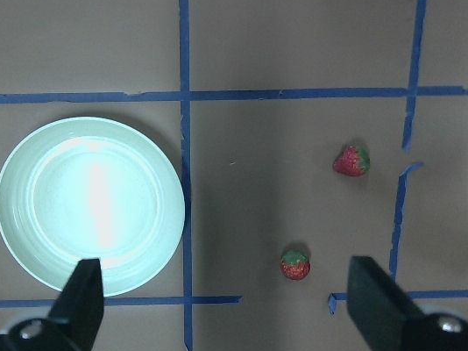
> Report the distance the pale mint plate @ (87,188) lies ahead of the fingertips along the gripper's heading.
11.0 inches
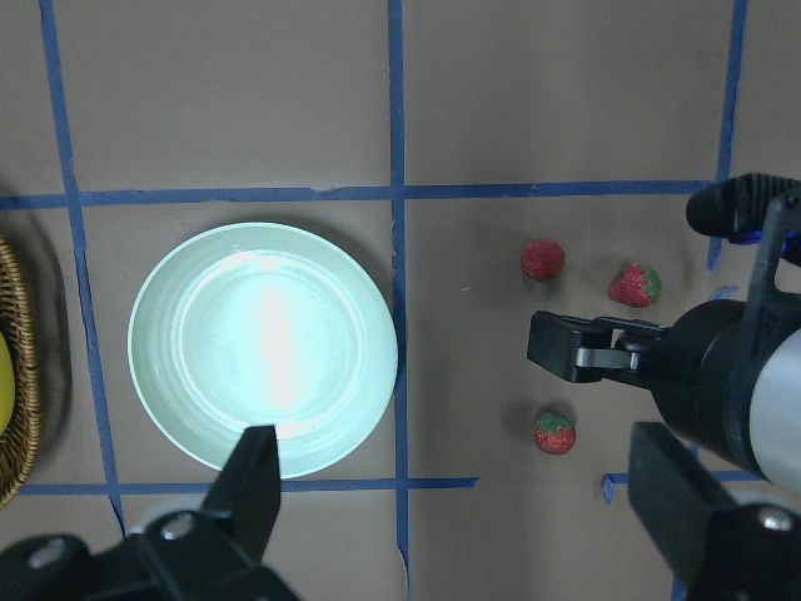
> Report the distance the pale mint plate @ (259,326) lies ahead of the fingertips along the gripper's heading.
11.0 inches
